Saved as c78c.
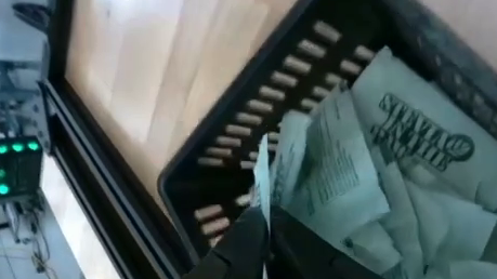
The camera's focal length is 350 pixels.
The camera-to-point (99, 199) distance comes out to 32.2 centimetres.
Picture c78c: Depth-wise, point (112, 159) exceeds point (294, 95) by 14.9 centimetres.
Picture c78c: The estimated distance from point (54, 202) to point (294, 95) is 41.3 centimetres.
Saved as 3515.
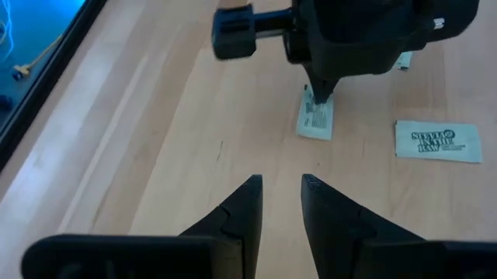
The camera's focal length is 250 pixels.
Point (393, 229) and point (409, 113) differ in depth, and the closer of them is point (393, 229).
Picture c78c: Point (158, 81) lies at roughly 25.0 centimetres from the camera.
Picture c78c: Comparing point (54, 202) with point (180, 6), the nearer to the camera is point (180, 6).
